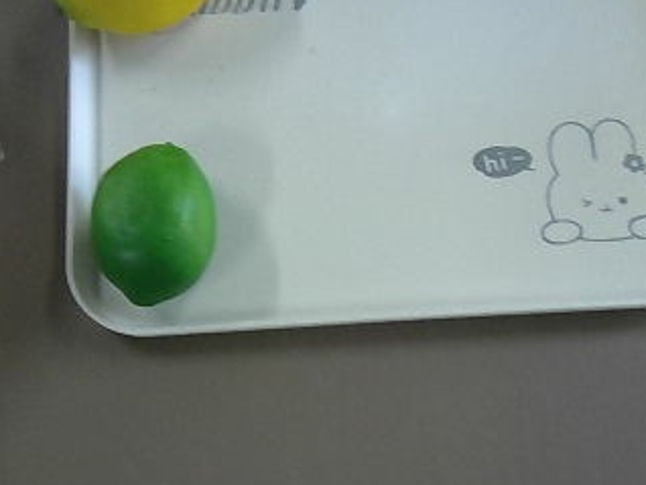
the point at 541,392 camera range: 41.7 cm.
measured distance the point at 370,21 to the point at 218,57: 7.9 cm.
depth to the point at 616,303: 42.4 cm.
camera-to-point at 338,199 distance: 45.3 cm.
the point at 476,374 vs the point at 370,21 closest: The point at 476,374.
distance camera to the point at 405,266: 44.0 cm.
